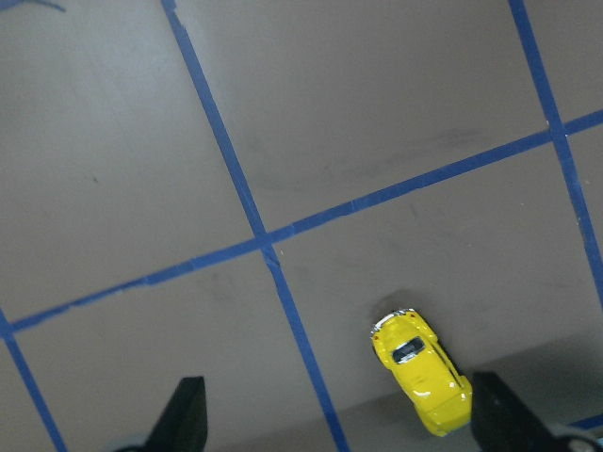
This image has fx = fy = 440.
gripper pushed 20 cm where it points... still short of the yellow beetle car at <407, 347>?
No.
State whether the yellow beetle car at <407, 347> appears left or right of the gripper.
Right, no doubt.
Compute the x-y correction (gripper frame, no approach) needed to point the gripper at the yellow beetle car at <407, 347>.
The gripper should go 6.6 cm to the right and 5.0 cm down.
